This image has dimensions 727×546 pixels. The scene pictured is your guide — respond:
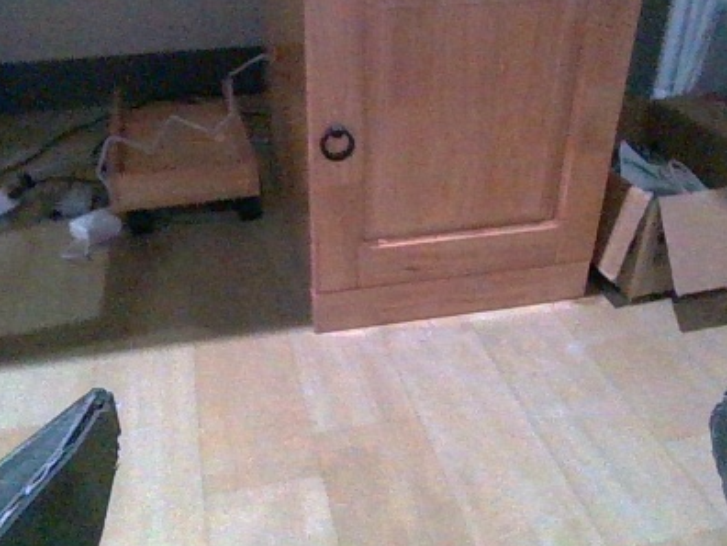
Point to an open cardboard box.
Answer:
[726,219]

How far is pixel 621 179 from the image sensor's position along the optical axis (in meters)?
0.983

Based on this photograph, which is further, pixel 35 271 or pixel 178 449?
pixel 35 271

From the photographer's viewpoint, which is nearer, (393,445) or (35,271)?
(393,445)

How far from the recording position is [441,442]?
0.854 metres

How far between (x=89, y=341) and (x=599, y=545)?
70.7cm

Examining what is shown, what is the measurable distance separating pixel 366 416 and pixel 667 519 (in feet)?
1.134

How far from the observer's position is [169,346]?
1.008m

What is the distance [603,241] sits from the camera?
1027 mm

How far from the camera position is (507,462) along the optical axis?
2.710ft

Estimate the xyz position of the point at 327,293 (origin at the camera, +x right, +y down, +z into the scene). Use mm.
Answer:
(-47, 26, 951)

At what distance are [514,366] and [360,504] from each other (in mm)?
304

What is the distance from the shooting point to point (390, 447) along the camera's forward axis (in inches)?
33.33

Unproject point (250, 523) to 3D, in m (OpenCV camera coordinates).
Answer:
(-0.118, 0.259, 0.762)

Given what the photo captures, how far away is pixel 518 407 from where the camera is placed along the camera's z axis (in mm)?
903

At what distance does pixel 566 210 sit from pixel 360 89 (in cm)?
32.4

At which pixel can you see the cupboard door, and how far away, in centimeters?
(469, 100), 86.6 centimeters

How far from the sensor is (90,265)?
1.198 m
